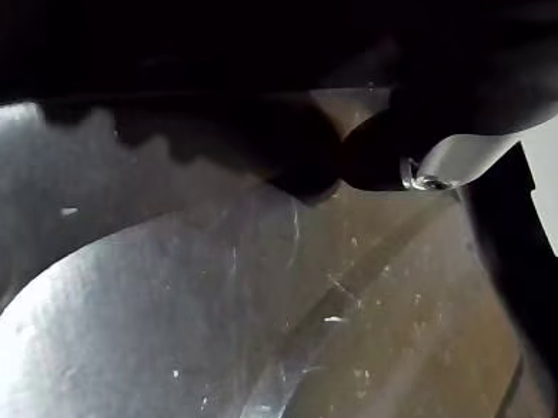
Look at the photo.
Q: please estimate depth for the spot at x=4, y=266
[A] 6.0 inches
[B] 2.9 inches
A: B
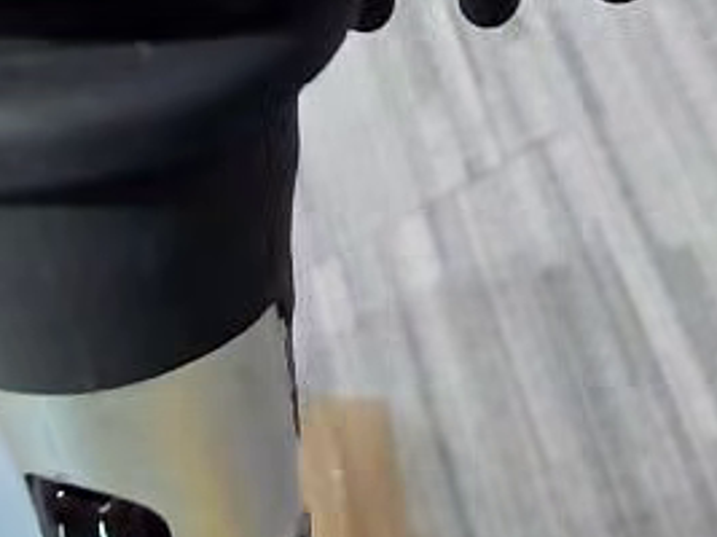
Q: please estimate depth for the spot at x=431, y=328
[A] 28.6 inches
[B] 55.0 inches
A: A
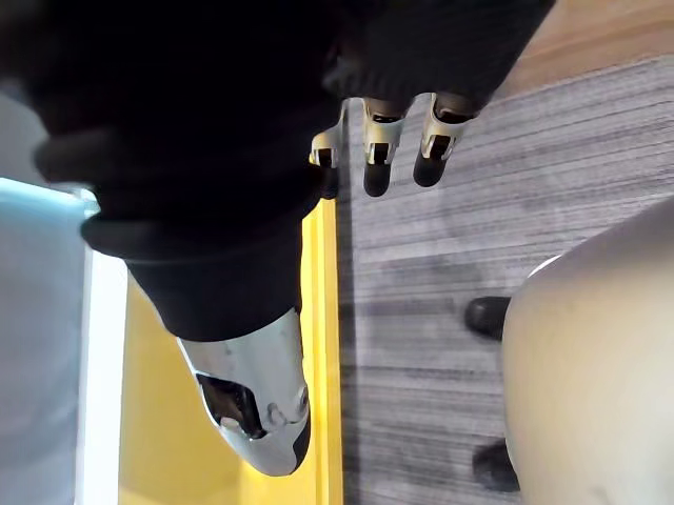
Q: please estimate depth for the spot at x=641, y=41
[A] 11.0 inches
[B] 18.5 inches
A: B
